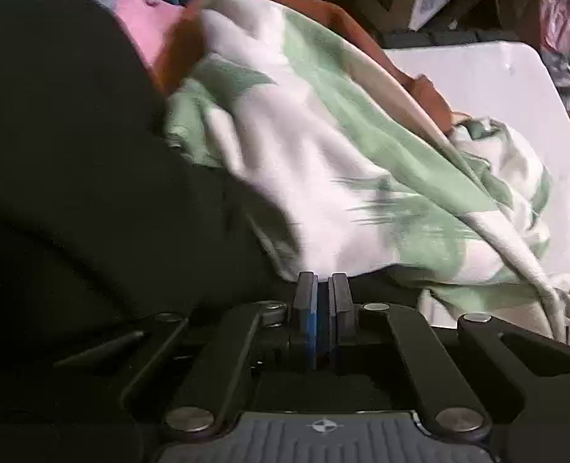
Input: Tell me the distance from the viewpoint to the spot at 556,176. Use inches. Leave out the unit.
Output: 16.3
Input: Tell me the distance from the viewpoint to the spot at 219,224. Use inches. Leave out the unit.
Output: 6.6
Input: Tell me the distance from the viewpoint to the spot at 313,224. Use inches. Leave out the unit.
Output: 6.7
